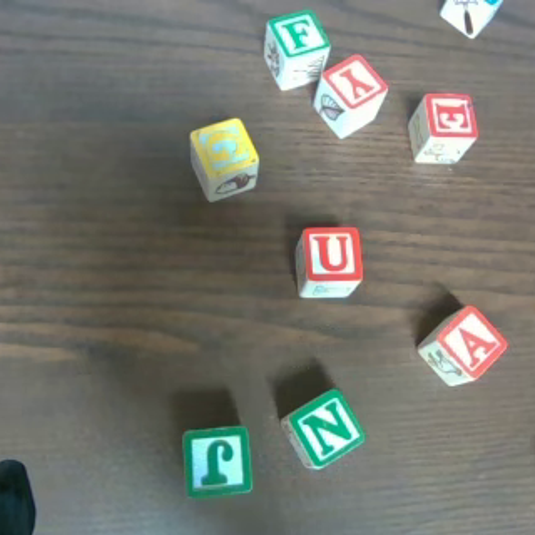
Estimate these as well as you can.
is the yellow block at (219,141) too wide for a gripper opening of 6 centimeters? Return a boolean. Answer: False
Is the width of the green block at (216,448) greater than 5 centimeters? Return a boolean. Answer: False
